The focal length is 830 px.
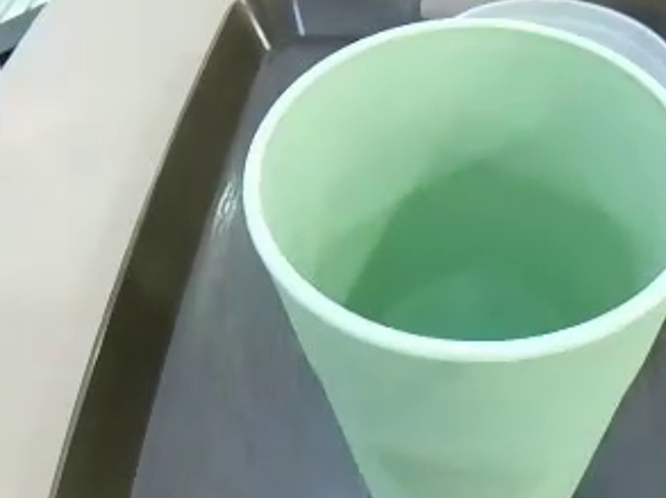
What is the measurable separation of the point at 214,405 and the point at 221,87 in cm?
17.1

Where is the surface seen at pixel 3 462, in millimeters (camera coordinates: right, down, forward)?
(-138, 82, 314)

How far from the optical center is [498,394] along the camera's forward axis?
0.14 meters

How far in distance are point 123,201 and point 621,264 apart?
0.894 feet

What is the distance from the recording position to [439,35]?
0.18 m

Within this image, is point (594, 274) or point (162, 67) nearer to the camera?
point (594, 274)

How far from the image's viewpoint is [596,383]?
0.14 metres

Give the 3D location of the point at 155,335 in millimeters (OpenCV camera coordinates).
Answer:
(-72, 33, 328)

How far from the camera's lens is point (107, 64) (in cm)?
47.1

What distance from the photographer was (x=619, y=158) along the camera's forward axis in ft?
0.57

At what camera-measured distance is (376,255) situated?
212 millimetres

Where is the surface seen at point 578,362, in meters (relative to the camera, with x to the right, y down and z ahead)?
(0.040, 0.018, 0.131)

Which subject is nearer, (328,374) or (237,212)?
(328,374)

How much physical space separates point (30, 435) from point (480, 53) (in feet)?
0.80

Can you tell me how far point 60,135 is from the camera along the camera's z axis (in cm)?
43.7

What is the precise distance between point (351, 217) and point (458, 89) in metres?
0.04

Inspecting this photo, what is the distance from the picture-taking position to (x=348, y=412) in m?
0.17

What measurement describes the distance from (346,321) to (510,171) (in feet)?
0.27

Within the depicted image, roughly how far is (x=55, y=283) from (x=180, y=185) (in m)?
0.07

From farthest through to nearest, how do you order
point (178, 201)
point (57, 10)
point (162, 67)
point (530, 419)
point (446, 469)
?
point (57, 10), point (162, 67), point (178, 201), point (446, 469), point (530, 419)

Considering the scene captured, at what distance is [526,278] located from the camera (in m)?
0.22

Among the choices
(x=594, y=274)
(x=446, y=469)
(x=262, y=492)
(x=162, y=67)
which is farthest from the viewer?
(x=162, y=67)
